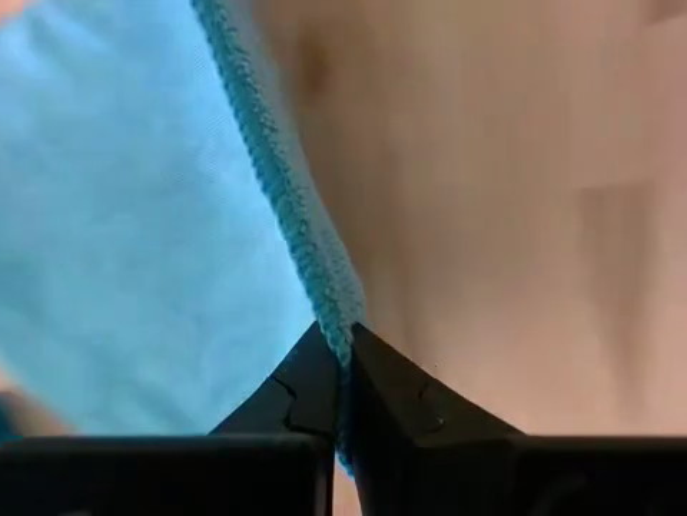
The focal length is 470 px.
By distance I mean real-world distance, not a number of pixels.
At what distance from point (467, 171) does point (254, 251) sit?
0.394 ft

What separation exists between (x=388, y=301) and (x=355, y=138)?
0.088 m

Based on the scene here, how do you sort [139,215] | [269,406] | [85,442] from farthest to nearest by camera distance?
[139,215] > [269,406] > [85,442]

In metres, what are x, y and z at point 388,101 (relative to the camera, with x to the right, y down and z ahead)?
(0.023, -0.081, 0.243)

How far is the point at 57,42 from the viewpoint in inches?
10.54

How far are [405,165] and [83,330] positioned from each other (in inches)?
8.83

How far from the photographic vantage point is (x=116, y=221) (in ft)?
0.892

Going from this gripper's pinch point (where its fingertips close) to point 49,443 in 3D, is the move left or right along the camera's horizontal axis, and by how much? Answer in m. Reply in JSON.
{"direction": "left", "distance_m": 0.022}

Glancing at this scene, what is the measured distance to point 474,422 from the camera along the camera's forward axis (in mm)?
63

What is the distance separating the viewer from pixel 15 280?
29.1 cm

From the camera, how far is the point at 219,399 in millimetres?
269

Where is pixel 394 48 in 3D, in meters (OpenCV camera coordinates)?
(0.025, -0.107, 0.240)

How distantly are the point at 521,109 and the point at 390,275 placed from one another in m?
0.103

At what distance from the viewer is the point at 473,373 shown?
0.805ft

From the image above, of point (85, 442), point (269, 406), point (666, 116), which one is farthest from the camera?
point (666, 116)

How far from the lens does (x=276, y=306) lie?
0.258 m

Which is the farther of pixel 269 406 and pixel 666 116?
pixel 666 116

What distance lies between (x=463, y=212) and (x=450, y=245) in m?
0.018

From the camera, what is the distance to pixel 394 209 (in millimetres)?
247

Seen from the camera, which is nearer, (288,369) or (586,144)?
(288,369)

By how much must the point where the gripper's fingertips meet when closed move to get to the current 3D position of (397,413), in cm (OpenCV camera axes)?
(0.7, 0.1, -4.5)

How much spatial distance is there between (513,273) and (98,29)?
27.2 cm

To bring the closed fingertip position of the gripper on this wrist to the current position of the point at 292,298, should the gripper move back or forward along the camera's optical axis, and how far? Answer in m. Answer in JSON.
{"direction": "forward", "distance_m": 0.146}

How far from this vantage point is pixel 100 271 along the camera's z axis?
0.277 m

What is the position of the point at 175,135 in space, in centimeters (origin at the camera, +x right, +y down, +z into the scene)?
(-9.7, -7.1, 25.9)

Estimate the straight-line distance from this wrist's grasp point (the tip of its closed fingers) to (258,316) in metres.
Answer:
0.159

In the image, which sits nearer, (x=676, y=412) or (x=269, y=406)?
(x=269, y=406)
